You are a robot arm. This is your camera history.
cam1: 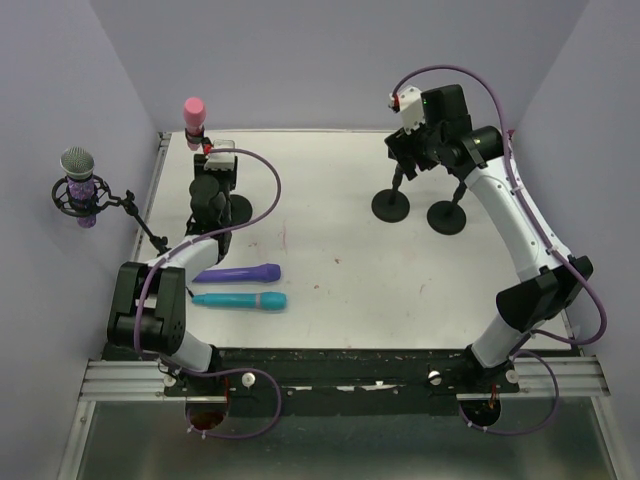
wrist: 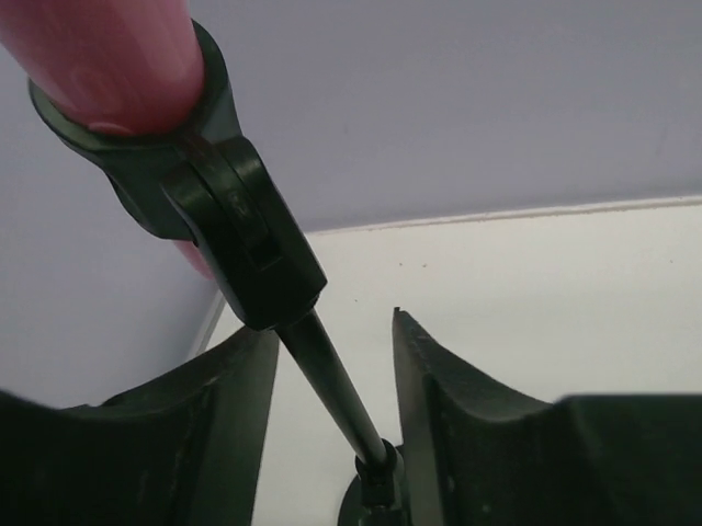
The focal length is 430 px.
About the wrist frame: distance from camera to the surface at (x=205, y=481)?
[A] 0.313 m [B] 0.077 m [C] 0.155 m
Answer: [B] 0.077 m
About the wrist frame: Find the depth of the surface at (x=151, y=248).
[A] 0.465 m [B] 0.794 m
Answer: [A] 0.465 m
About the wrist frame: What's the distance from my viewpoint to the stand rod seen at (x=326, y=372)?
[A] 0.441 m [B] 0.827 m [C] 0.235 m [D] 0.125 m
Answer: [D] 0.125 m
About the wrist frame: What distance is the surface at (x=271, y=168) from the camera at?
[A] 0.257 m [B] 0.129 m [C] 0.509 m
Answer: [C] 0.509 m
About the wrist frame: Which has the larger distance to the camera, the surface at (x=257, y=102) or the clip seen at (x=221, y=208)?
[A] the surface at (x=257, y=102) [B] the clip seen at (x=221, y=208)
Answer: [A] the surface at (x=257, y=102)
